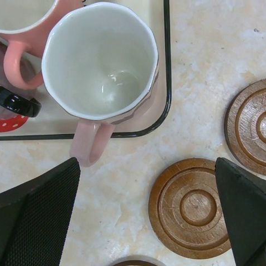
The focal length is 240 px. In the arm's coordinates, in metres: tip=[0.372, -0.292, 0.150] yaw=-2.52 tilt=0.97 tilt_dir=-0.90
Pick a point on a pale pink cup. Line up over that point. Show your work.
Pale pink cup: pixel (99, 61)
Where the gripper would land: (155, 160)
Gap right in the image ≈ -0.052 m
Gap up in the image ≈ 0.097 m
Image right, in the arm's axes = (cos(yaw), sin(yaw)) = (cos(-2.52), sin(-2.52)) = (-0.813, -0.582)
Image up, in the arm's axes = (-sin(yaw), cos(yaw)) = (0.582, -0.813)
Move = gap right × image right + gap up × image up = -0.052 × (-0.813, -0.582) + 0.097 × (0.582, -0.813) = (0.099, -0.049) m
Goal = tip + move = (0.372, -0.292) + (0.099, -0.049) = (0.471, -0.341) m
Length of the move = √(0.099² + (-0.049)²) = 0.110 m
Lined up to begin with (within 0.02 m)? 0.110 ≥ 0.02, so no
